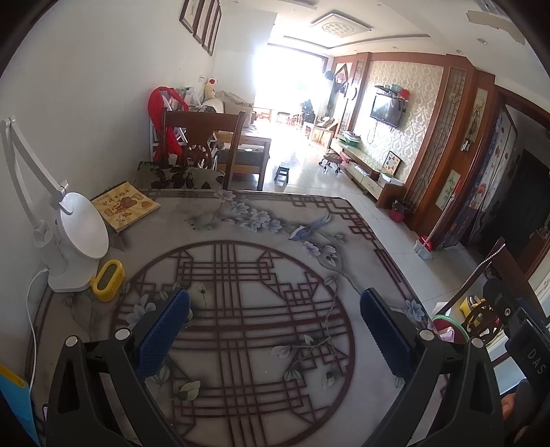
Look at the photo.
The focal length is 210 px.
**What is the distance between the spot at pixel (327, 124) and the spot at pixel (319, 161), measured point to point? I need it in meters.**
1.50

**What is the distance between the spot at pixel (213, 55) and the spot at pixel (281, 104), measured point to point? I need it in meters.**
2.55

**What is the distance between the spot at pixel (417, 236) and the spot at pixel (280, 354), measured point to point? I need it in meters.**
2.60

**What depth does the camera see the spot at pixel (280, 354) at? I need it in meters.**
0.30

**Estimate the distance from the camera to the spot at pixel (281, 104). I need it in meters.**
4.52

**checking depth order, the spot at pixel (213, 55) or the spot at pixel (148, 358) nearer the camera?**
spot at pixel (148, 358)

